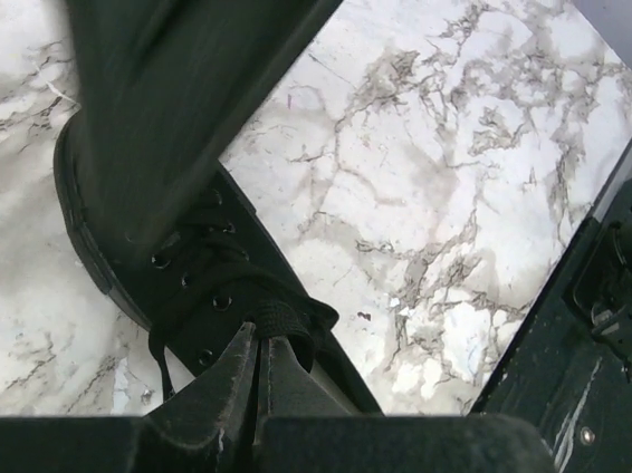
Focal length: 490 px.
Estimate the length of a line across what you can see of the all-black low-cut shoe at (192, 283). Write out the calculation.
True size ≈ 7.9 cm
Endpoints: (134, 320), (270, 236)
Apparent size = √((270 - 134)² + (320 - 236)²) = 160 px
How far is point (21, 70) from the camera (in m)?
0.263
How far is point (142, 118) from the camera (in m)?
0.095
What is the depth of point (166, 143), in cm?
9.7
